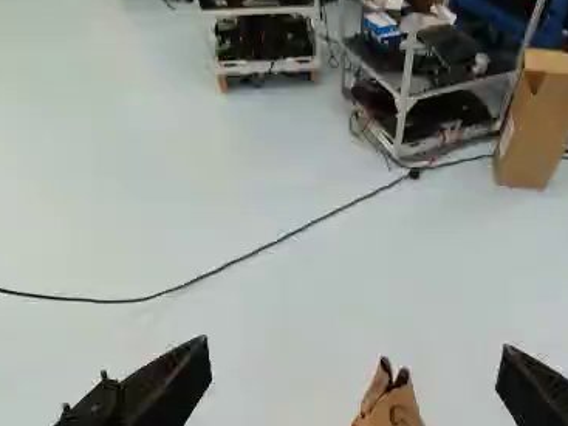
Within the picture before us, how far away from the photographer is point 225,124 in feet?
6.303

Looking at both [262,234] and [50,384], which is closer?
[50,384]

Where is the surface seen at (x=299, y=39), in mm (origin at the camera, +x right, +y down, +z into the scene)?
(100, -926, 2177)

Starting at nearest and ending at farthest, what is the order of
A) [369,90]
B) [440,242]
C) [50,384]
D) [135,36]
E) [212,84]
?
[50,384]
[440,242]
[369,90]
[212,84]
[135,36]

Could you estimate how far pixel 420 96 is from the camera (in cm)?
137.3

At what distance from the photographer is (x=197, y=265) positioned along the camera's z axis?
1.311m

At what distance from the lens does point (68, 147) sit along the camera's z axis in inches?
74.74

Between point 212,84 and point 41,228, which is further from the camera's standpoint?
point 212,84

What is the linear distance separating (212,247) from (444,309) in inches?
32.18

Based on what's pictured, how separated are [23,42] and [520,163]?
10.070 feet

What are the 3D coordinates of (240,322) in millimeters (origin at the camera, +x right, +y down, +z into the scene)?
(-131, 333, 1121)

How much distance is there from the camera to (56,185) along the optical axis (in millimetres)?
1707

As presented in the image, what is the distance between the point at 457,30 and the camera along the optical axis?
157.6 centimetres

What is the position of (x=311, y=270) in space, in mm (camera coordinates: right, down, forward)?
(92, 192, 1229)

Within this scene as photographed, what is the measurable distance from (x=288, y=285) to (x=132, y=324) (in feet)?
1.569

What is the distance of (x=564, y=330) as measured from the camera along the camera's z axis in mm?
933

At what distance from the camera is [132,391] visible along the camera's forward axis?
15.6 cm

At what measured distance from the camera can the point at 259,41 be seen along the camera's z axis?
2.169 metres

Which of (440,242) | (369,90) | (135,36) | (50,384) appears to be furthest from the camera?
(135,36)

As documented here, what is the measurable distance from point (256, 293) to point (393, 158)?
864 millimetres

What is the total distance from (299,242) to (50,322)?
797mm

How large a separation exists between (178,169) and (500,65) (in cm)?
138.8

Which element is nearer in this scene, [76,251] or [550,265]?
[550,265]
